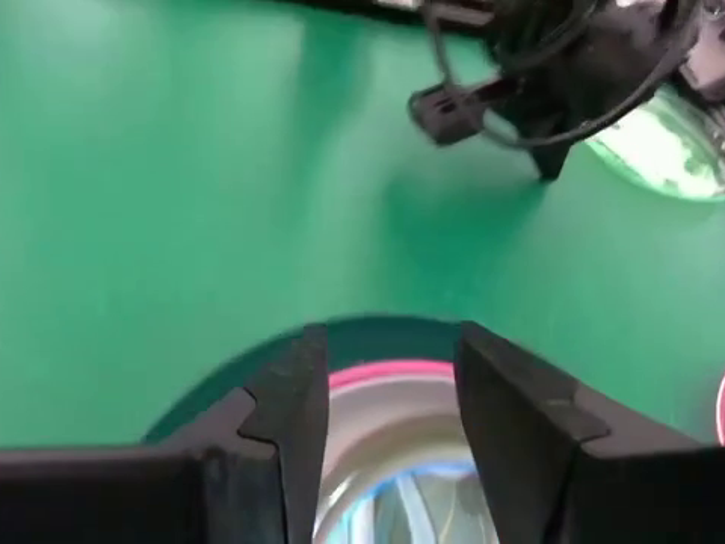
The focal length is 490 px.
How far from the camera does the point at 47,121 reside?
0.304 m

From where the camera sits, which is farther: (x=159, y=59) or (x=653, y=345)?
(x=159, y=59)

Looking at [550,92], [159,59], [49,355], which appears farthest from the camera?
[159,59]

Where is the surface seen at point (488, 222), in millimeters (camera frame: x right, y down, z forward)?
(87, -34, 345)

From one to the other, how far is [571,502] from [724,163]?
1.695ft

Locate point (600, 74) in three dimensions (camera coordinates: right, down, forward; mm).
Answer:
(134, -111, 281)

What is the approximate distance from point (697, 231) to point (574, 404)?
408mm

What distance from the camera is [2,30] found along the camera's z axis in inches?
13.59

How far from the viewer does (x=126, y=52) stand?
1.197 ft

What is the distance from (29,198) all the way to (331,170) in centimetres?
18.4

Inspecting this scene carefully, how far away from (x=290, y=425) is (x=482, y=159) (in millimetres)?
355

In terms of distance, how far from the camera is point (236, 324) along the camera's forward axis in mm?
253

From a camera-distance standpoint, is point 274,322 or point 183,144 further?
point 183,144

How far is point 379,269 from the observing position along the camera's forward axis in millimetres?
297

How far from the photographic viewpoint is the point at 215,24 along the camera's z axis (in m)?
0.414

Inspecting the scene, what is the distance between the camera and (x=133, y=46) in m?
0.371

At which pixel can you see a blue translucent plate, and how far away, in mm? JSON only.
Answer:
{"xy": [402, 506], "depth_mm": 184}

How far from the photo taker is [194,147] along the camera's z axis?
0.321m
